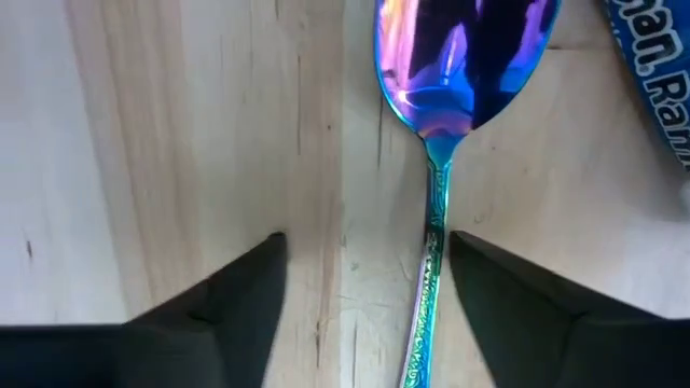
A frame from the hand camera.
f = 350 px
Query: Is the spoon @ column 458, row 47 leftward or rightward of the gripper?
Result: The spoon @ column 458, row 47? right.
Query: Depth of the spoon @ column 458, row 47 from the viewer? Give it in centimetres.
Result: 8.7 cm.
Query: For the gripper to line up with the spoon @ column 458, row 47, what vertical move in the gripper's frame is needed? Give it in centimetres.
Result: That's 5.9 cm up, gripper frame.
